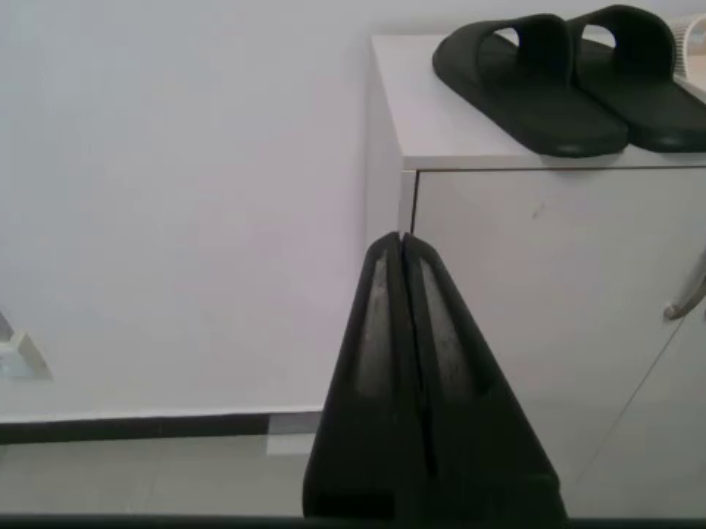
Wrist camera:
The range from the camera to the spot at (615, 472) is 54 centimetres.
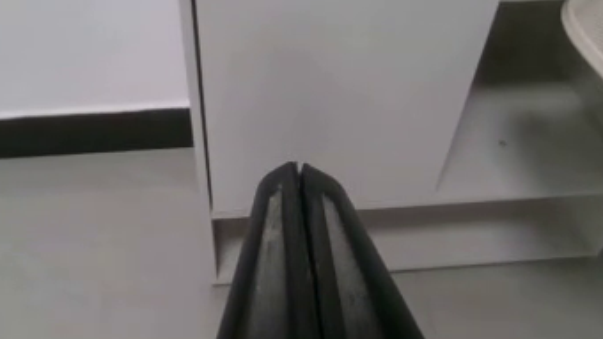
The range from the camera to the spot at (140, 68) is 69 centimetres.
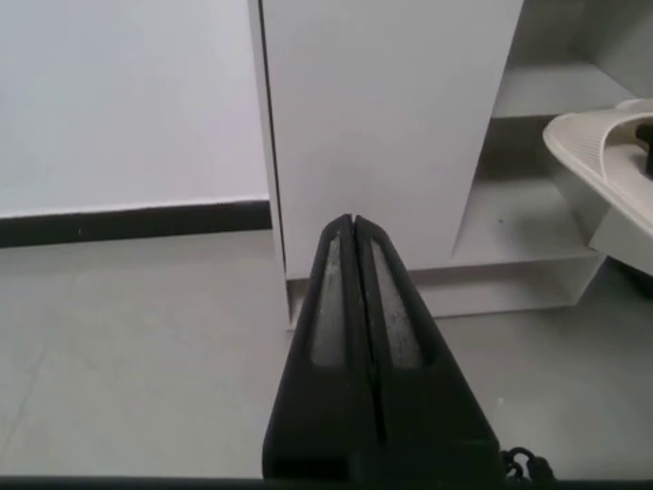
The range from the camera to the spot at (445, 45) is 39 centimetres.
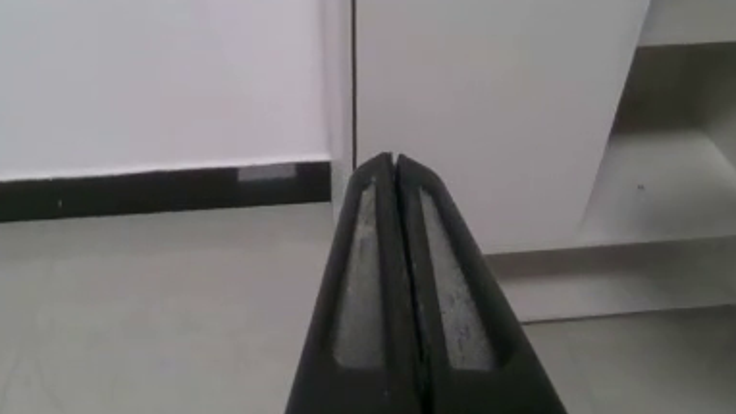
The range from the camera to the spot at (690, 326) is 74 centimetres.
